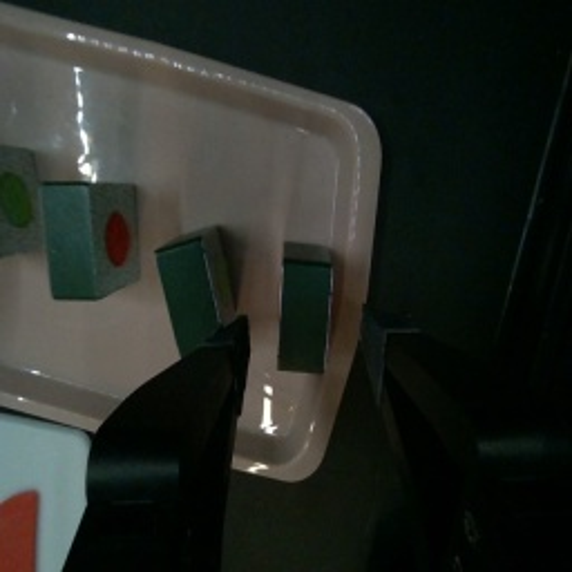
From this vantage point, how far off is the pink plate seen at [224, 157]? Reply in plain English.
The depth at the pink plate seen at [224, 157] is 7.2 inches.

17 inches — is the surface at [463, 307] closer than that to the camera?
yes

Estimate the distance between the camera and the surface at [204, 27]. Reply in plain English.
The surface at [204, 27] has a depth from the camera of 6.9 inches.

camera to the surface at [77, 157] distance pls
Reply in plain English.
The depth of the surface at [77, 157] is 7.5 inches.

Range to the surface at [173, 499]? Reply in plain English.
Along the camera's viewing axis, the surface at [173, 499] is 2.7 inches out.

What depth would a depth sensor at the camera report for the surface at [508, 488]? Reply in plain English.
The camera sees the surface at [508, 488] at a depth of 2.7 inches.

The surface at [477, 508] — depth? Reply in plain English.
The surface at [477, 508] sits 2.8 inches from the camera.

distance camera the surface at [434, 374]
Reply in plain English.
The surface at [434, 374] lies at roughly 3.5 inches from the camera.

